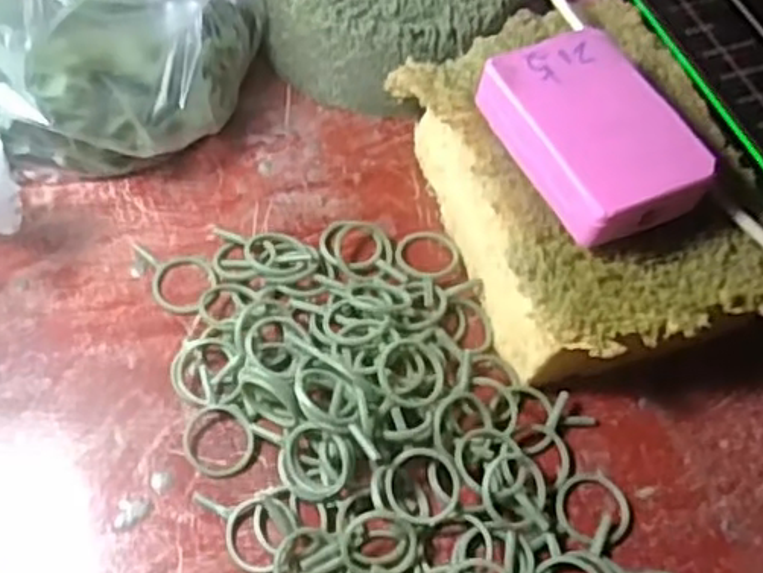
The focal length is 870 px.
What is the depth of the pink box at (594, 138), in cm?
27.5
